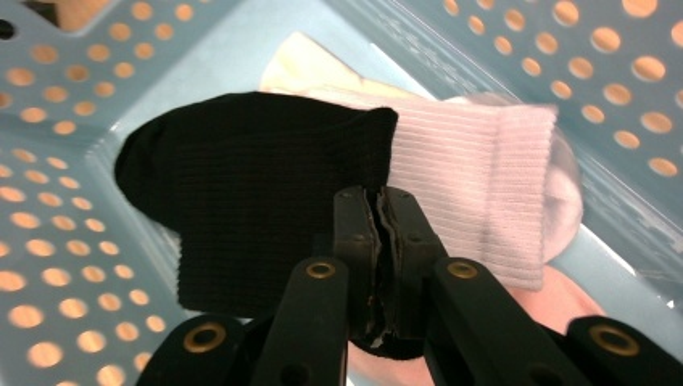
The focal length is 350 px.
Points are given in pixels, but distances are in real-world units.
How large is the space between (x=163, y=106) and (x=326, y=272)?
0.582 feet

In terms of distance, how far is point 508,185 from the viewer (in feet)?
0.426

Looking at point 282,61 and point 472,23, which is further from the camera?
point 282,61

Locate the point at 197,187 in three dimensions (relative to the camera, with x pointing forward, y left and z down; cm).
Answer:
(15.1, 6.2, -0.2)

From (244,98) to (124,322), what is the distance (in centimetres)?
10.7

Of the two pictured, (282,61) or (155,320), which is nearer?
(155,320)

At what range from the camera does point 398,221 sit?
85 millimetres

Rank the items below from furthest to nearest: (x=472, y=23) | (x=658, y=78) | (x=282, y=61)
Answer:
(x=282, y=61), (x=472, y=23), (x=658, y=78)

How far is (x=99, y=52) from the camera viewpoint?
6.77 inches

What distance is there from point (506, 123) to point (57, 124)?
8.60 inches

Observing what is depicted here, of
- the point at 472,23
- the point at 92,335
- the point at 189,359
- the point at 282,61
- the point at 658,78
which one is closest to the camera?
the point at 189,359

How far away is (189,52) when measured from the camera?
0.203m

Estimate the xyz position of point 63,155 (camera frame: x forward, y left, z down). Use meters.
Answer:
(0.189, 0.151, -0.020)

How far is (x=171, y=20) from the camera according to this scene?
0.602 feet

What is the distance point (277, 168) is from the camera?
142 mm

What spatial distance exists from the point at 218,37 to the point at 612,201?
0.215 m

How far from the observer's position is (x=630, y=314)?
137 mm

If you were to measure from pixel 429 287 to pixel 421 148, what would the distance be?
7.8 centimetres

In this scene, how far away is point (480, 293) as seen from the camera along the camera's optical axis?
0.063 metres

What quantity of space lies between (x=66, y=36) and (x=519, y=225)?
20.9 cm

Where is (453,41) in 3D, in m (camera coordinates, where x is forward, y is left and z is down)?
(0.168, -0.054, -0.073)

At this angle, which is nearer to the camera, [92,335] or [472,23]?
[92,335]

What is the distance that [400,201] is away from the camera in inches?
3.78
